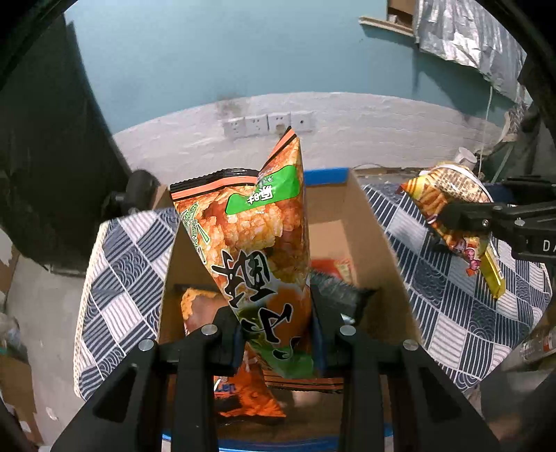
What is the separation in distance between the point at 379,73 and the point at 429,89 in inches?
10.47

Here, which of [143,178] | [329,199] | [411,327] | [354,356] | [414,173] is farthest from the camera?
[414,173]

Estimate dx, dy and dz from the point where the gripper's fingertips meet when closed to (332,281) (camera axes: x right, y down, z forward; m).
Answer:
(0.061, 0.017, 0.092)

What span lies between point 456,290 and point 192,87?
92.5 cm

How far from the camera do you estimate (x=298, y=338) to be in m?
0.088

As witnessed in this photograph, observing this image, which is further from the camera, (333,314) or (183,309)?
(183,309)

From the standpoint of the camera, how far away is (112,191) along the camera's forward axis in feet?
2.297

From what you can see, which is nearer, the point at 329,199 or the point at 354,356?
the point at 354,356

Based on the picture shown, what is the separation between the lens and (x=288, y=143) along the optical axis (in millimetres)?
86

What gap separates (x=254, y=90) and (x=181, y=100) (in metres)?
0.273

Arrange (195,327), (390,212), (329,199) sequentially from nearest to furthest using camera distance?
(195,327) → (329,199) → (390,212)

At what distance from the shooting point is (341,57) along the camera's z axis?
0.520m

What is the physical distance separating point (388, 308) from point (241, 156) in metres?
0.822

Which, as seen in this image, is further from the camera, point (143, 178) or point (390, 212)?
point (143, 178)

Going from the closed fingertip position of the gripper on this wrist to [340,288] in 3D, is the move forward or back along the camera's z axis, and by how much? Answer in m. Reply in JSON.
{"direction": "forward", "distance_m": 0.084}

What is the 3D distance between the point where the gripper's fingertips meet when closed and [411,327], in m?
0.127

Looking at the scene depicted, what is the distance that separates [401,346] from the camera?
64mm

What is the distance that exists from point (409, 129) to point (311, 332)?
3.363 ft

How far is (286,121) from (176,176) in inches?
21.72

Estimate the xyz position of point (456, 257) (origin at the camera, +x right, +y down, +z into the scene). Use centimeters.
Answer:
(34.5, 4.4, 30.1)

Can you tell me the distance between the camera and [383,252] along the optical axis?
0.203 metres

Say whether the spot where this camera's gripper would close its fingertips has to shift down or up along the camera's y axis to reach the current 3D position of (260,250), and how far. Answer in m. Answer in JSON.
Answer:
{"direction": "up", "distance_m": 0.029}

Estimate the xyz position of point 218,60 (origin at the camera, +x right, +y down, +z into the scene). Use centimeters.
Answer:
(-19.4, -57.7, 51.4)

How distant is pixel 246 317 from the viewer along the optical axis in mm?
80

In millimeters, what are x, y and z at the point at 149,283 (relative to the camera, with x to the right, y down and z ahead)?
(-223, 87, 321)

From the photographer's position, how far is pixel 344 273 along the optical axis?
0.284 metres

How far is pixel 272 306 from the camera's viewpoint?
3.05 inches
